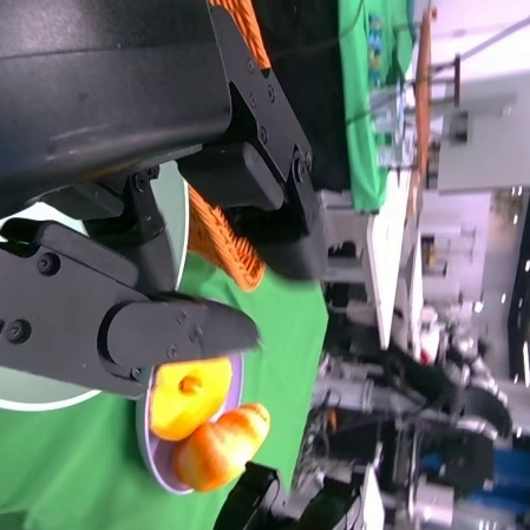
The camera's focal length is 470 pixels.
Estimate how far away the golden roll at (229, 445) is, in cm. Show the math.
Actual size ≈ 10.1 cm
Edge pixels: (175, 473), (269, 426)
Size in pixels = sqrt((269 - 175)^2 + (473 - 426)^2) = 105 px
Distance = focal length * actual size / size in pixels = 470 * 10.1 / 105 = 45.2 cm
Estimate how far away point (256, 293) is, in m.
0.672
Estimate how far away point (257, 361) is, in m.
0.685
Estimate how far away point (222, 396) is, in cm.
47.3
